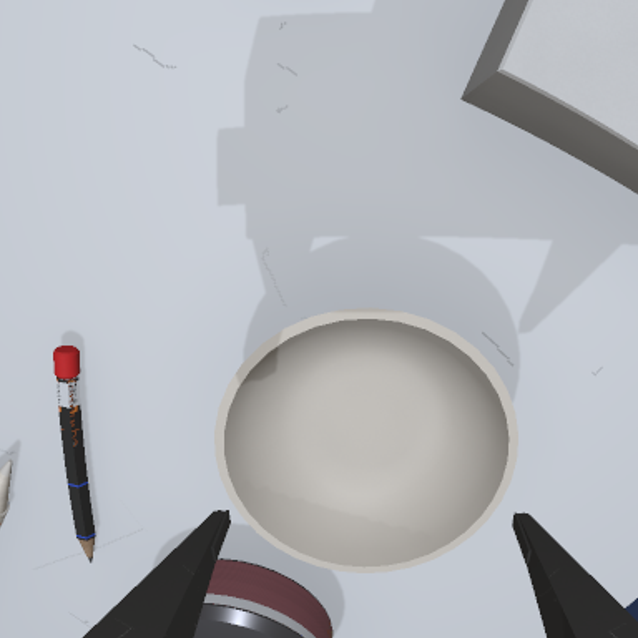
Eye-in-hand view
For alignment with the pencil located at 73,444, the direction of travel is left.
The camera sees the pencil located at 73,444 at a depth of 174 mm.
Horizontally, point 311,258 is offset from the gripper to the left.
